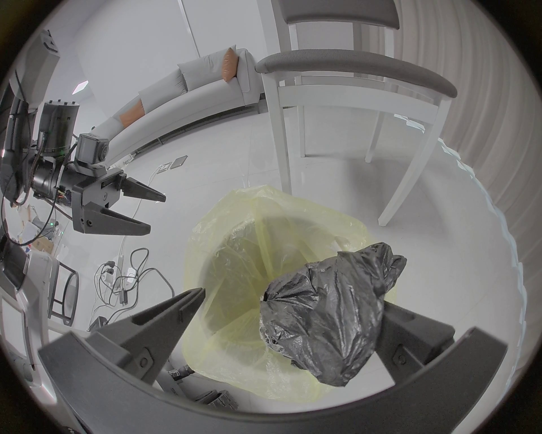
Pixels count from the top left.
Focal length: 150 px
Where along the depth axis is point <170, 280>, counting from the camera?
~17.7 in
So which is further, point <166, 275> or point <395, 244>?
Point <166, 275>
So how far away from us is point <335, 149> in this picture?
~28.3 in
In this image, which is closer: point <395, 246> or point <139, 242>?
Point <395, 246>
How far is point <165, 250> from where the picture was taken?
~21.0 in
I need the actual distance from point <395, 244> to point <139, 242>, not the on-screen one.
~43.2 in
